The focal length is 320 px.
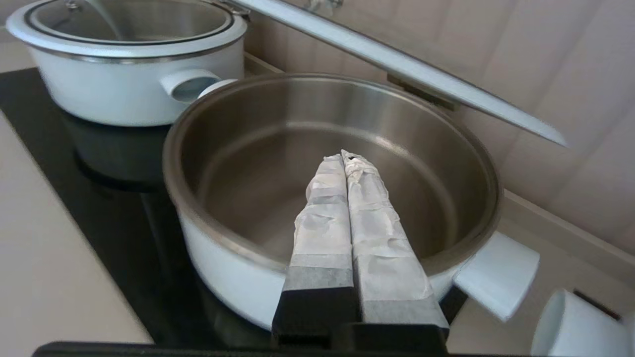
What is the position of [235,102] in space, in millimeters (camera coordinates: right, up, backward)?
(-101, 95, -391)

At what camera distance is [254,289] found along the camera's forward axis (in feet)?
0.77

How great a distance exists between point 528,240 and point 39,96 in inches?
30.94

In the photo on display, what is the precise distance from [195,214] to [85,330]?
0.14 meters

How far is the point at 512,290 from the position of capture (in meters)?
0.23

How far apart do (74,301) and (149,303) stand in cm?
6.3

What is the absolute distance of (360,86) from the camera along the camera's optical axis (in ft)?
1.44

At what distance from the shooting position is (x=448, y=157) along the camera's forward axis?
384mm

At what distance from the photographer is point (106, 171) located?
1.335 feet

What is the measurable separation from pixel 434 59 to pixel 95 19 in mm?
598

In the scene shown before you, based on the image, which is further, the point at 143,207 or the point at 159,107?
the point at 159,107

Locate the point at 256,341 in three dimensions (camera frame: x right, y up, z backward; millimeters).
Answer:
(-50, -133, -261)

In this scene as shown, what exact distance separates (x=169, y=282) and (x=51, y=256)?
0.12m

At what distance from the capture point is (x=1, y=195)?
0.36 meters

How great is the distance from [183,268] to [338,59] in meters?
0.42

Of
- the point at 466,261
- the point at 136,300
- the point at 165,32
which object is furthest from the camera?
the point at 165,32

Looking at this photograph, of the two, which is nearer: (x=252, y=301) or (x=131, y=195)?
(x=252, y=301)

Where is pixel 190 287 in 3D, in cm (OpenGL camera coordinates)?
(-11.9, -10.1, -29.6)

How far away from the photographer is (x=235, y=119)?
0.40 meters

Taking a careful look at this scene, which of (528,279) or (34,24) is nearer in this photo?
(528,279)

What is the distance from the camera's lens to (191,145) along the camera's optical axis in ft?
1.07

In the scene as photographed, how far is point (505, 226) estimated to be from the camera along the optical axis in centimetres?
41.7

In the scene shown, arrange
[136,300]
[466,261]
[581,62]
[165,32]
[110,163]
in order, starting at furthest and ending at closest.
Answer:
1. [165,32]
2. [110,163]
3. [581,62]
4. [136,300]
5. [466,261]
